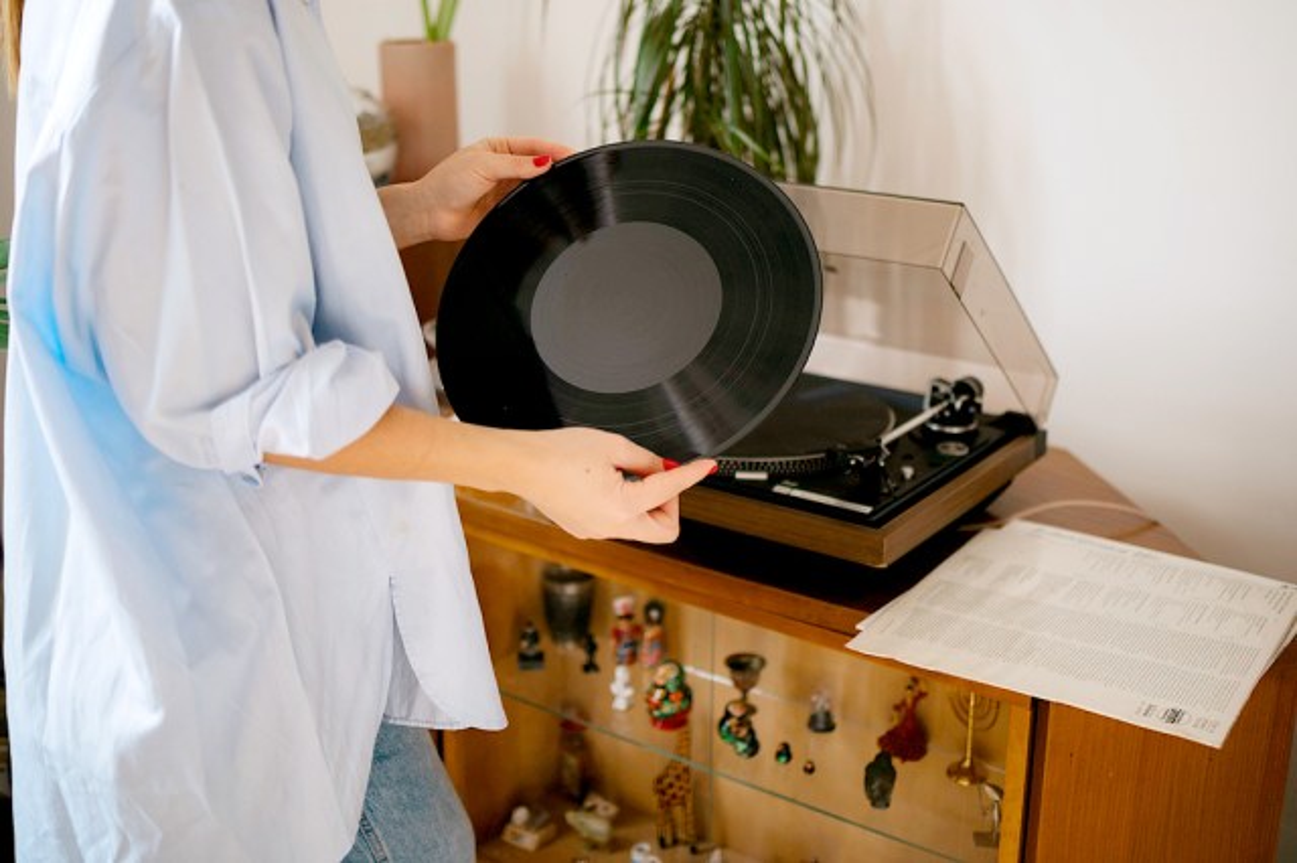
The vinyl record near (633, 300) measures 0.29 m across.
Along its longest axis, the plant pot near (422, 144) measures 0.30 m.
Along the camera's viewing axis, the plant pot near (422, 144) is 2.43 m out.
